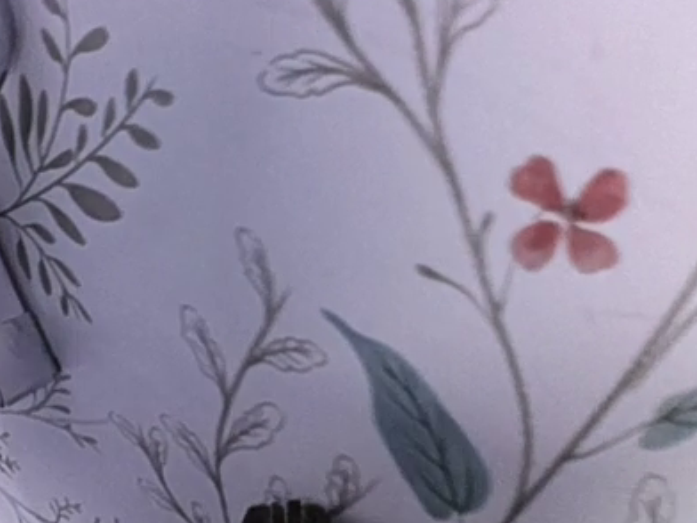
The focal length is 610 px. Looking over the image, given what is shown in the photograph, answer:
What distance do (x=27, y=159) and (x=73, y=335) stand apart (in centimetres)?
3.6

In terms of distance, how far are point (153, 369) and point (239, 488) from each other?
2.7cm

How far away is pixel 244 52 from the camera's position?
7.2 centimetres

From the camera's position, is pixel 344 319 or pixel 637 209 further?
pixel 344 319

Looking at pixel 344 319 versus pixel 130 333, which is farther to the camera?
pixel 130 333

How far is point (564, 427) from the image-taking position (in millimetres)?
69

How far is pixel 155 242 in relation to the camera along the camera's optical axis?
0.092 meters

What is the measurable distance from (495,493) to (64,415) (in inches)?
3.88

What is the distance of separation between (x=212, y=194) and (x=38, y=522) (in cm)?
14.7

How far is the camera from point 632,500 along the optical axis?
68 mm

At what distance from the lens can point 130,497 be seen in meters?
0.125

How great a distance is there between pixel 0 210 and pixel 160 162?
0.171 ft

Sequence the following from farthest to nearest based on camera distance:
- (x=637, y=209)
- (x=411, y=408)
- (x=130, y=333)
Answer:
(x=130, y=333), (x=411, y=408), (x=637, y=209)

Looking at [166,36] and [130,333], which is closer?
[166,36]

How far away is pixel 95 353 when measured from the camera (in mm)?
111

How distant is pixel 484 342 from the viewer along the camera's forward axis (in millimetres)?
71

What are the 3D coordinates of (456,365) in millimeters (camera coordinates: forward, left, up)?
(74, -13, -13)

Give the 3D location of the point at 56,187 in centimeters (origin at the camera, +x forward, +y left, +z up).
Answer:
(10.0, 5.3, 1.3)

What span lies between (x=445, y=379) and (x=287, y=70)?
0.043m

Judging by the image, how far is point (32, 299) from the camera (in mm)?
117

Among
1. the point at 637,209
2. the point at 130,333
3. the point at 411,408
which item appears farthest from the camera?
the point at 130,333

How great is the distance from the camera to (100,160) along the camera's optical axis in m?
0.092

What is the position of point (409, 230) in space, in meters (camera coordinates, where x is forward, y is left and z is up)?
(0.070, -0.007, 0.004)
